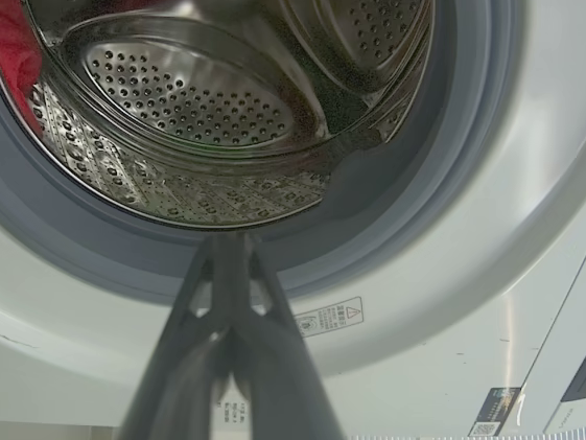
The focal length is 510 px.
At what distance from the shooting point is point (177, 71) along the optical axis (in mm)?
673

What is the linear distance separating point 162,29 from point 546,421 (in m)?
0.592

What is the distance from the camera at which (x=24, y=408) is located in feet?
1.366

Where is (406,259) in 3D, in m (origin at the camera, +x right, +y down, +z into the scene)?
(0.077, 0.028, 0.366)

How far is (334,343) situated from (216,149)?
16.54 inches

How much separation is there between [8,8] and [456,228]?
1.239ft

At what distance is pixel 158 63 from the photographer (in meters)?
0.664

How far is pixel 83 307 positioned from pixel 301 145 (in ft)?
1.444

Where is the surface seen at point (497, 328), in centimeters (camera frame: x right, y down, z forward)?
(14.4, 7.8, 38.1)

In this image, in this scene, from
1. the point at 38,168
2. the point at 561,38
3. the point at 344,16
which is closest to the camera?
the point at 561,38

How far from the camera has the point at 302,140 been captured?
744mm

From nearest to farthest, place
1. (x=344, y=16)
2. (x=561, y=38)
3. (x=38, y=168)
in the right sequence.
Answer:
(x=561, y=38), (x=38, y=168), (x=344, y=16)

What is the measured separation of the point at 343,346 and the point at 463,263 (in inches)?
4.38

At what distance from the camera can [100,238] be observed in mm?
368

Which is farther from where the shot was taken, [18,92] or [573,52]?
[18,92]

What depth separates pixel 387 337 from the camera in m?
0.397

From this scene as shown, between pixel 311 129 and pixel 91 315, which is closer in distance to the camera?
pixel 91 315

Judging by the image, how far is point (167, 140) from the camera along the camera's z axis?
725 millimetres

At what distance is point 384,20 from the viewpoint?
2.047 feet

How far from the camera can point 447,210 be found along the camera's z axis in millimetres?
345

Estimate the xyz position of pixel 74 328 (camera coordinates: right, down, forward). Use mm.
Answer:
(-173, 86, 390)

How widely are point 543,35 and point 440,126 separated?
0.070m

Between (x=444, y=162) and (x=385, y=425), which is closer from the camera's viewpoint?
(x=444, y=162)
